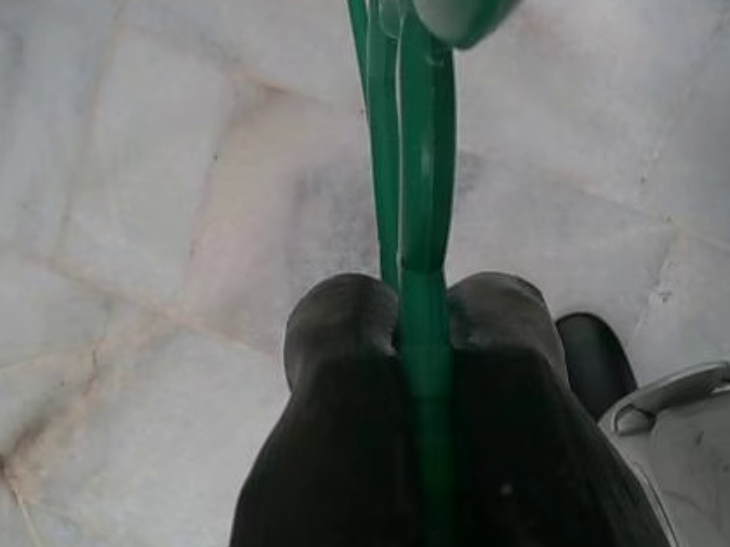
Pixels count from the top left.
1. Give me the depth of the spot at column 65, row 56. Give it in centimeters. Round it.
69 cm
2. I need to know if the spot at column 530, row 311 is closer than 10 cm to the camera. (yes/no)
yes
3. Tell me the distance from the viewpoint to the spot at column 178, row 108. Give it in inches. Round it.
26 in
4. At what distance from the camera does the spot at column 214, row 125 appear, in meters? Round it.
0.66 m
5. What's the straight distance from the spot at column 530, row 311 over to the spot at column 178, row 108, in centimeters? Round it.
63 cm
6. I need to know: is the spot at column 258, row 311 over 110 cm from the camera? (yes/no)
no
